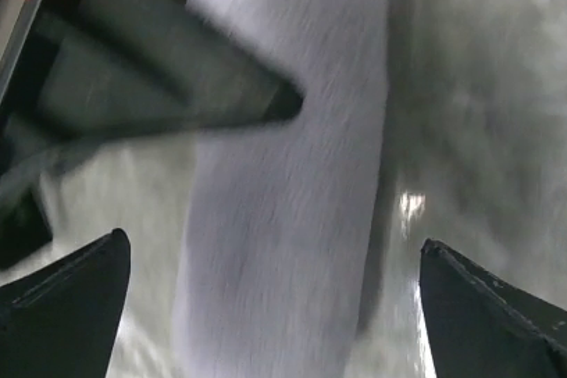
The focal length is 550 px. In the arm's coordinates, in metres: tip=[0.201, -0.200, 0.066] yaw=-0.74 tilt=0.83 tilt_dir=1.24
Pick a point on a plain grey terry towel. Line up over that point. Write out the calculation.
Plain grey terry towel: at (286, 196)
Where the gripper would land: (305, 233)
Error right in the picture: about -0.006 m
Error up in the picture: about 0.011 m
Picture right, in the arm's axes = (cos(yaw), sin(yaw)) = (cos(-0.74), sin(-0.74)) = (0.738, -0.674)
Picture up, in the arm's axes = (-sin(yaw), cos(yaw)) = (0.674, 0.738)
Move = error right * picture right + error up * picture up = -0.006 * (0.738, -0.674) + 0.011 * (0.674, 0.738) = (0.003, 0.012) m
Target = tip + move = (0.201, -0.200) + (0.003, 0.012) = (0.204, -0.188) m
Distance to move = sqrt(0.003^2 + 0.012^2) = 0.012 m
Lined up to begin with (within 0.02 m)? 0.012 < 0.02, so yes
